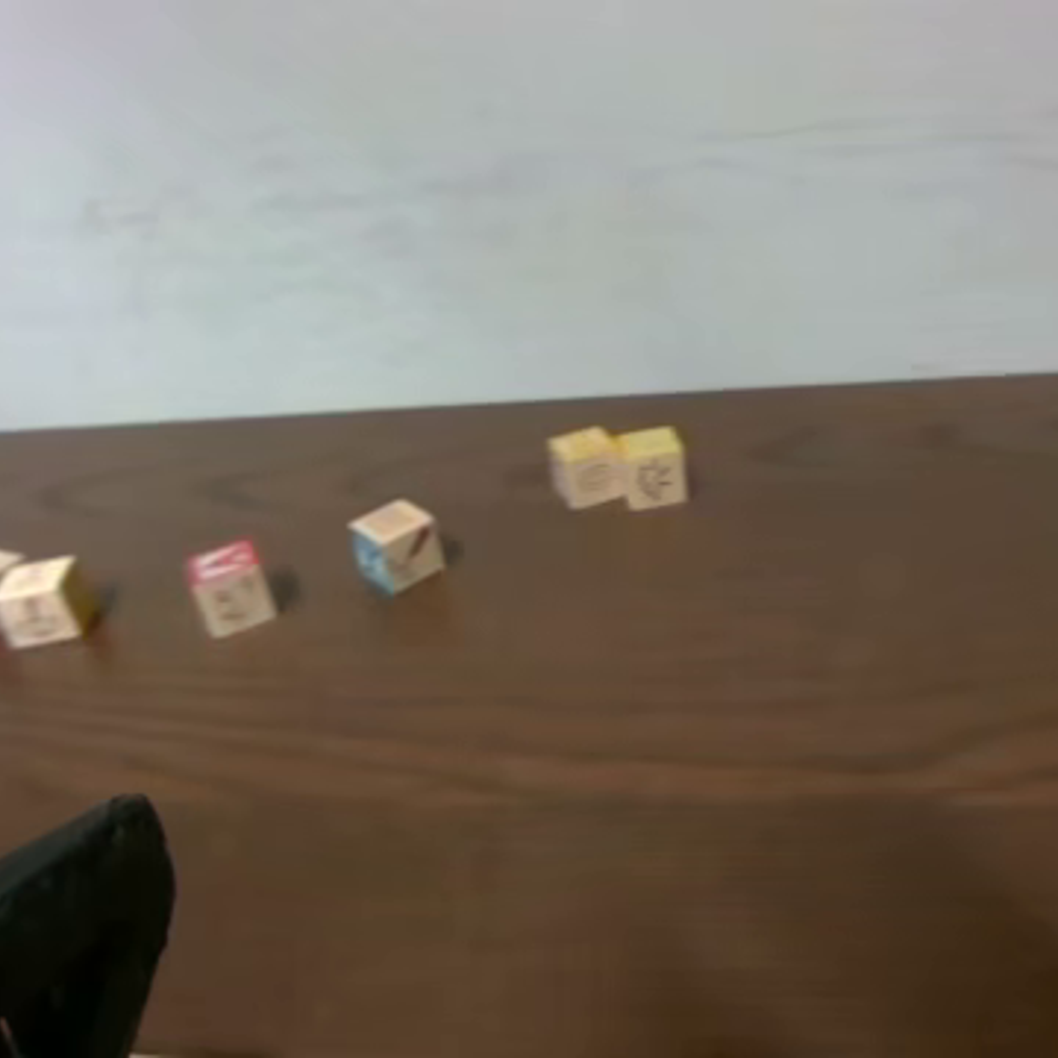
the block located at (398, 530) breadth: 4.1 centimetres.
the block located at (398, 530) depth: 43.8 centimetres.
